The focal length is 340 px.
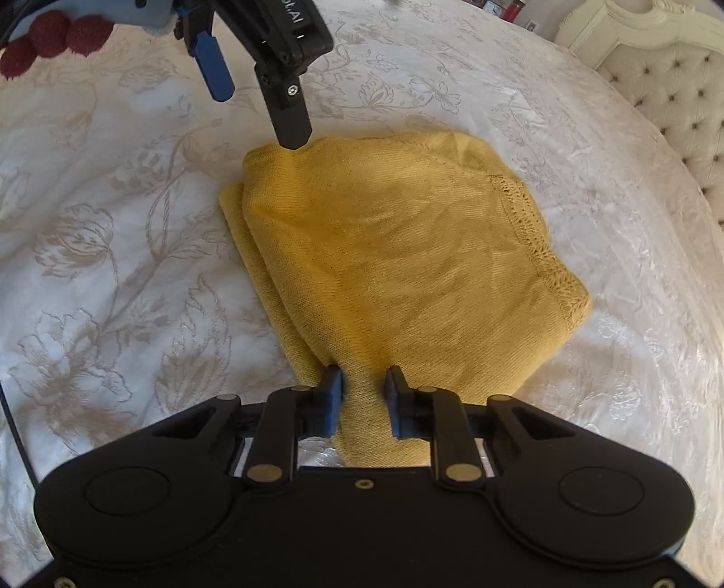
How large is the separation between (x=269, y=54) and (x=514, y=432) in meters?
0.149

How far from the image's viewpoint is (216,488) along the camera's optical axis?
0.049 meters

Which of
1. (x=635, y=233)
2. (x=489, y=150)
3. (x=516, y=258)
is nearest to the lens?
(x=516, y=258)

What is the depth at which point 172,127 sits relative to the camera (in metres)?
0.196

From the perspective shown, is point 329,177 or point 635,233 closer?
point 329,177

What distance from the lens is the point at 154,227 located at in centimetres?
16.4

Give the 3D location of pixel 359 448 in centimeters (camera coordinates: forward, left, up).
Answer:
(13.4, 0.3, -6.4)

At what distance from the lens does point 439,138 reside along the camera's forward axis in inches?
9.98

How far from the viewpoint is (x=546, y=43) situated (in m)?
0.880

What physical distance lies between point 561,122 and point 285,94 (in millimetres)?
609

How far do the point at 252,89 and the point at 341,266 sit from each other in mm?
193

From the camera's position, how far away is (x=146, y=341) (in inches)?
5.52

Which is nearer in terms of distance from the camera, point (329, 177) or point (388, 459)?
point (388, 459)

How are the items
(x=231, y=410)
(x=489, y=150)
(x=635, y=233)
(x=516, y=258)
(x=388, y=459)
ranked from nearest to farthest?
(x=231, y=410), (x=388, y=459), (x=516, y=258), (x=489, y=150), (x=635, y=233)

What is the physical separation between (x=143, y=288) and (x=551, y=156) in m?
0.487

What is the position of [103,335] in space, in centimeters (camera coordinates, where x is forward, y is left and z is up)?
(13.1, 13.3, -1.9)

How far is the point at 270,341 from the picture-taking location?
164mm

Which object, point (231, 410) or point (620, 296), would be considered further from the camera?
point (620, 296)

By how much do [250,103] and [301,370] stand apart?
217 millimetres

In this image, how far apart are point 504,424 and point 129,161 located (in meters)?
0.249

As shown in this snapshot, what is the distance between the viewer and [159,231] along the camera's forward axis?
164 millimetres

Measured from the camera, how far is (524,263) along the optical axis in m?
0.228

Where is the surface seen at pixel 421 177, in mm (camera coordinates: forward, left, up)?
(227, -39, 87)
